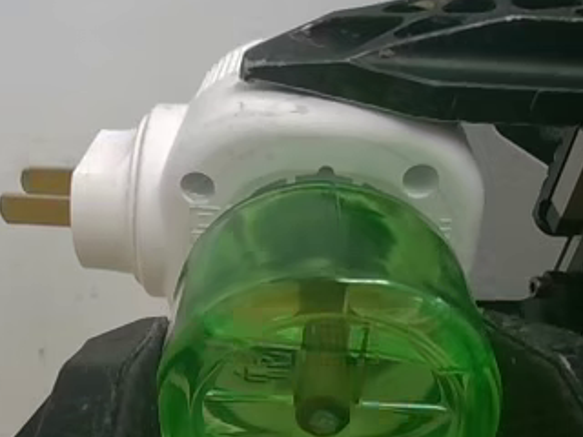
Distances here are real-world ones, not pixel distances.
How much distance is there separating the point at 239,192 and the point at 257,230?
0.016 m

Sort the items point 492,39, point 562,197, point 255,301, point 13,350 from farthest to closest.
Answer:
point 13,350
point 562,197
point 492,39
point 255,301

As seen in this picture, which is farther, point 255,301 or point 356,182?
point 356,182

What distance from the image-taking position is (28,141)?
0.836ft

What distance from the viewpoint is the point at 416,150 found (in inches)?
3.98

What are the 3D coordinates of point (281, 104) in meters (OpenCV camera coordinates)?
(-0.002, -0.016, 0.101)

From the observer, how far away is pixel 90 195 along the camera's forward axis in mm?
110

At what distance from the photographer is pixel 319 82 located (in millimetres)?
101

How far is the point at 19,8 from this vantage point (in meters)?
0.244

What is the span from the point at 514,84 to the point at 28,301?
0.705 ft

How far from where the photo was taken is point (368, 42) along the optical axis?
104 millimetres

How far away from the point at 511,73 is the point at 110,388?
0.221 feet

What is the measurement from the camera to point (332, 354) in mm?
80

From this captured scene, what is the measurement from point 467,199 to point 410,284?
0.031 m

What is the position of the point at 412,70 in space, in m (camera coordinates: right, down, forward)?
(0.016, -0.020, 0.099)

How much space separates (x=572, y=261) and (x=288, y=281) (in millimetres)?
83

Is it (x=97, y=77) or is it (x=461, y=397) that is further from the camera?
(x=97, y=77)

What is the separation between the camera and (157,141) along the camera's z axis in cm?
11.0

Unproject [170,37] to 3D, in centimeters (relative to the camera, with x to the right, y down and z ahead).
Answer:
(-5.4, -7.9, 32.3)

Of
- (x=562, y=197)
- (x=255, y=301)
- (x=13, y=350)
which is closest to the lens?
(x=255, y=301)

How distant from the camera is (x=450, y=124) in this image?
0.347ft

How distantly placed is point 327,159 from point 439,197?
0.017m

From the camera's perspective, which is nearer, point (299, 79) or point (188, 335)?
point (188, 335)
